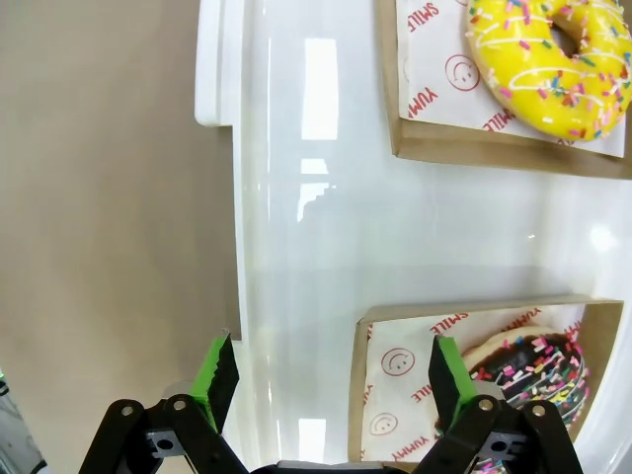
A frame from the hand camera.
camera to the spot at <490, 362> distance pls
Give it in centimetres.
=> 15 centimetres.
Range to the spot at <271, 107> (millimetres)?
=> 152 millimetres.
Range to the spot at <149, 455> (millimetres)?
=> 87 millimetres.
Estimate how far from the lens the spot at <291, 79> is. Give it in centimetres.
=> 15 centimetres.
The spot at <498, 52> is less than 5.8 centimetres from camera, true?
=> No.
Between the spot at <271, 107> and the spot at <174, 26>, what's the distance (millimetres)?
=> 73 millimetres.
